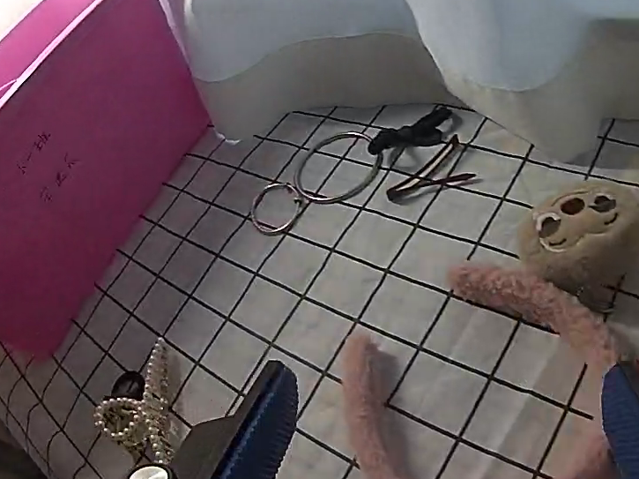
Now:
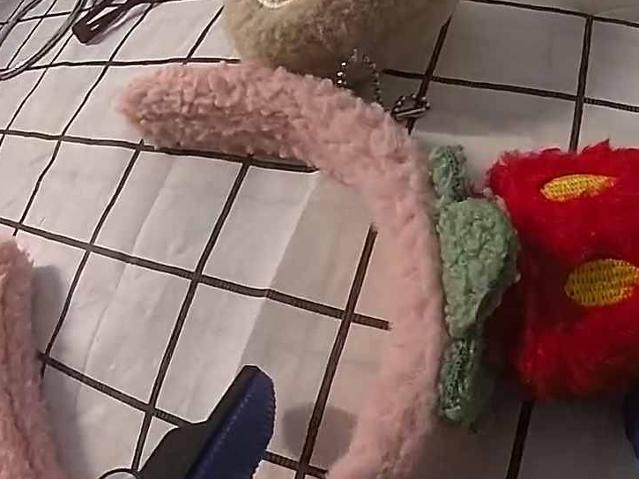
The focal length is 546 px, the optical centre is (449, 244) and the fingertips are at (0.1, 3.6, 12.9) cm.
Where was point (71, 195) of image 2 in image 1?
[400, 312]
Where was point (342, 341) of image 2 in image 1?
[563, 419]
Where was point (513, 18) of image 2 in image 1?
out of view
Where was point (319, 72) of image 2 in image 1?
[570, 290]
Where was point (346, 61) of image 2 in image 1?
[584, 287]
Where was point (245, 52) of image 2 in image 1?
[529, 265]
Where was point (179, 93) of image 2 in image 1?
[492, 281]
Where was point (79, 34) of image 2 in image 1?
[388, 194]
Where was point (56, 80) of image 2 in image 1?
[373, 224]
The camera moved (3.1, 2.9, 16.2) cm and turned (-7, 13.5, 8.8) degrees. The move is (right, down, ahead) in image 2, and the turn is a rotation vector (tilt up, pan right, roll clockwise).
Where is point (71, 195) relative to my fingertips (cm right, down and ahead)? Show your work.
Match in image 1: (400, 312)
Lens distortion: too large to triangulate
Depth by eye ≈ 15.8 cm
Right of the camera ≈ -13.3 cm
Down from the camera ≈ -1.7 cm
Offset = (right, down, depth) − fingertips = (-13.3, -1.7, 15.8) − (0.1, 3.6, 12.9) = (-13.4, -5.3, 2.9) cm
Between the fingers? no
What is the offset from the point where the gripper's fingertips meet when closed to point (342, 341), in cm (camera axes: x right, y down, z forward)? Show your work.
Match in image 1: (563, 419)
Lens distortion: too large to triangulate
Depth by eye ≈ 12.9 cm
Right of the camera = (x − centre x) × depth / focal length = (342 − 449) × 12.9 / 546 = -2.5 cm
Down from the camera = (y − centre y) × depth / focal length = (341 − 244) × 12.9 / 546 = 2.3 cm
Offset = (right, down, depth) − fingertips = (-2.5, 2.3, 12.9) − (0.1, 3.6, 12.9) = (-2.6, -1.3, 0.0) cm
Between the fingers? maybe
